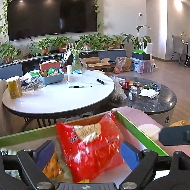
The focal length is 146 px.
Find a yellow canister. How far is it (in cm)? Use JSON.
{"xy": [14, 87], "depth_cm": 77.5}
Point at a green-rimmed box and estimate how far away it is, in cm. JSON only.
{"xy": [141, 132], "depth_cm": 24.7}
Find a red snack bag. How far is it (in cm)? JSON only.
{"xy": [92, 150], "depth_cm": 23.3}
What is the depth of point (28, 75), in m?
1.04
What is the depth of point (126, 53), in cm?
279.0
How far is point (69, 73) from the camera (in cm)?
115.5
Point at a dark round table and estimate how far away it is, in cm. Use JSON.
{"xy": [154, 99], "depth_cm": 89.0}
